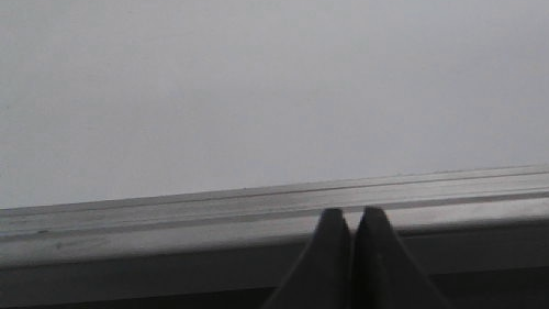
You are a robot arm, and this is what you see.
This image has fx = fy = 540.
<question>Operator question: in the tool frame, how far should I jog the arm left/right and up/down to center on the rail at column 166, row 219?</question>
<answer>left 2.4 in / down 1.3 in</answer>
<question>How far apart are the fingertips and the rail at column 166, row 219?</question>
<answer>3.6 in</answer>
